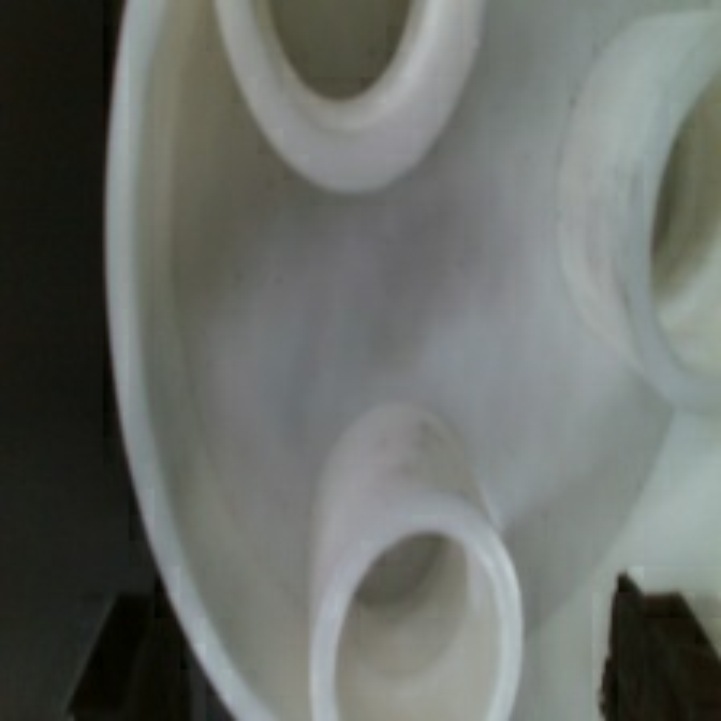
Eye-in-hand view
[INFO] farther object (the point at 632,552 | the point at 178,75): the point at 632,552
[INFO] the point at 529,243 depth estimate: 10 cm
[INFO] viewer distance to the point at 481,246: 10 cm
